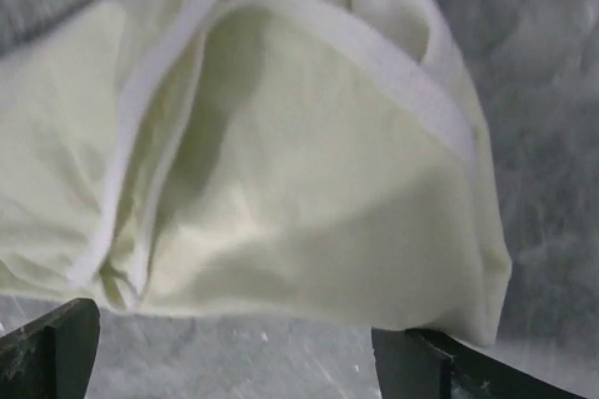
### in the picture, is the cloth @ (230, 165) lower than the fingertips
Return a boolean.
False

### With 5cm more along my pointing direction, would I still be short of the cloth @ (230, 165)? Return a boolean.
False

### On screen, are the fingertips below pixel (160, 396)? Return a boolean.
False

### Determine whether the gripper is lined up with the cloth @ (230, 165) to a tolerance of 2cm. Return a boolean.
False

